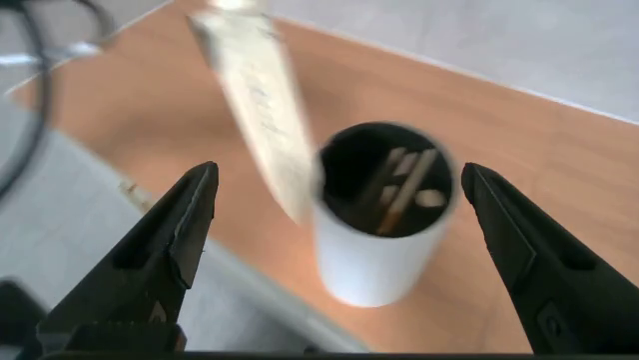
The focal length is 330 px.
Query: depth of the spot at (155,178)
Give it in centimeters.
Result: 60 centimeters
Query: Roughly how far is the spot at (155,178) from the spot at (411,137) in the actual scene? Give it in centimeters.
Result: 47 centimeters
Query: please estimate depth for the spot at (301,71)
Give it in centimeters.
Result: 77 centimeters
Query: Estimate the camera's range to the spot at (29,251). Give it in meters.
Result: 0.96 meters
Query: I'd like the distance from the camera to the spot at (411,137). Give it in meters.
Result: 0.35 meters
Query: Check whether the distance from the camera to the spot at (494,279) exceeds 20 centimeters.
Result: yes
